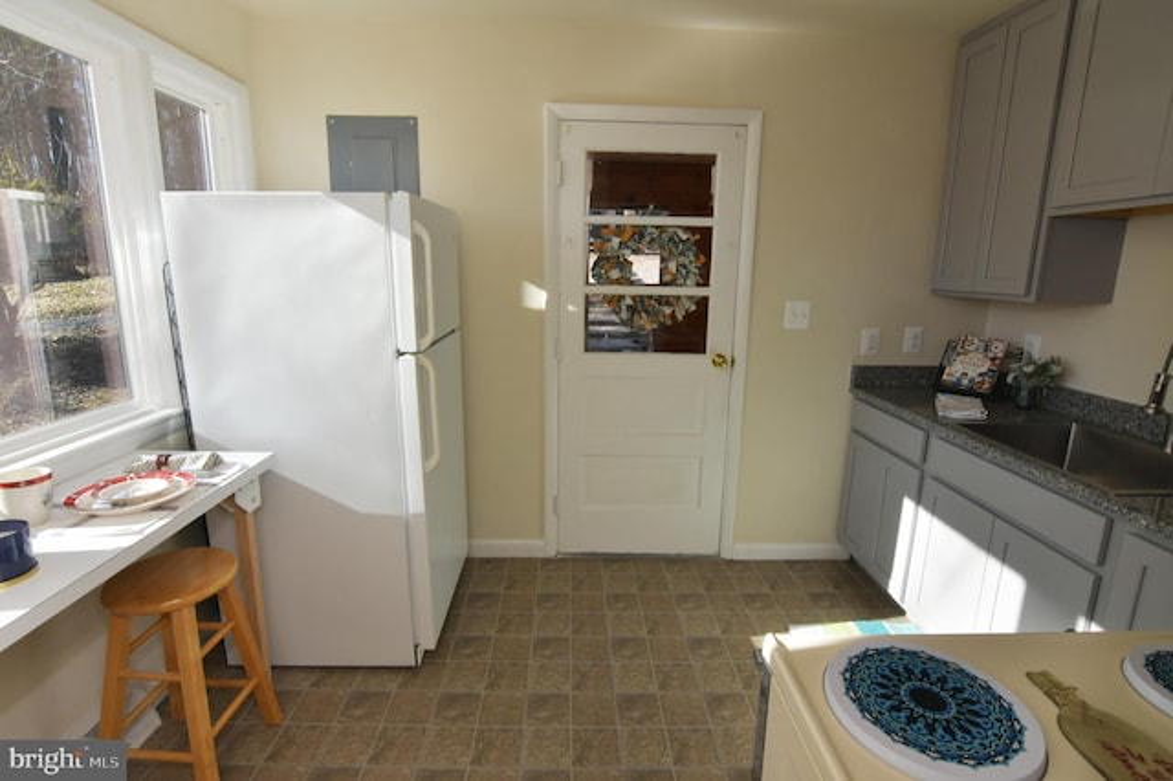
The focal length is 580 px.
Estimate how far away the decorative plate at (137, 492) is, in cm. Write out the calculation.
Opposite edges: (63, 502), (196, 483)
True size ≈ 34.8 cm
Size in pixels = √((196 - 63)² + (502 - 483)²) = 134 px
Depth = focal length · true size / size in pixels = 580 · 34.8 / 134 = 150.6 cm
